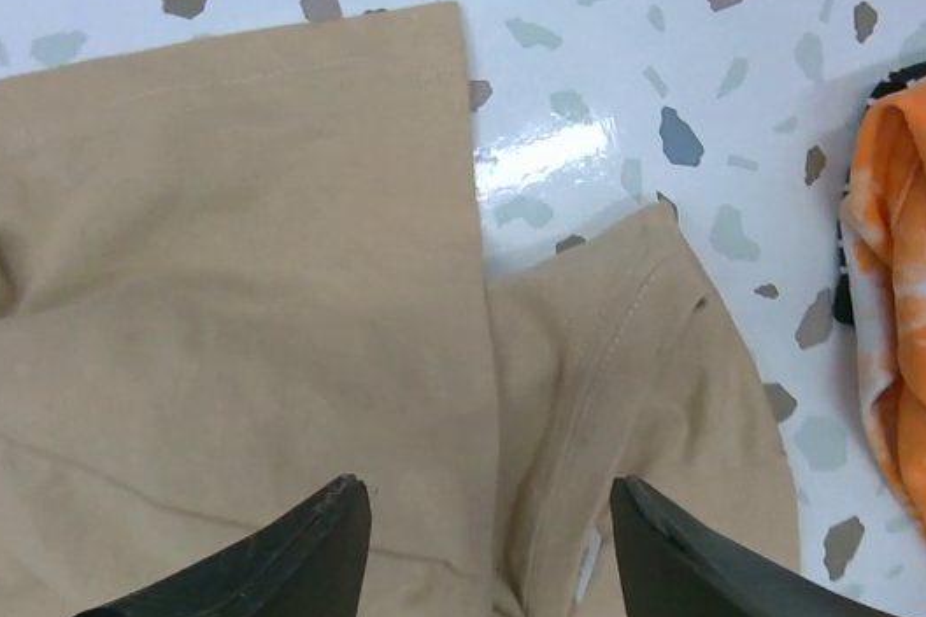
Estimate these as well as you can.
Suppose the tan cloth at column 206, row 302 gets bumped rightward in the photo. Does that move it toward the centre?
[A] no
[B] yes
B
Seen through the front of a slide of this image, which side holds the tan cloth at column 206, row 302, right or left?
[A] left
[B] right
A
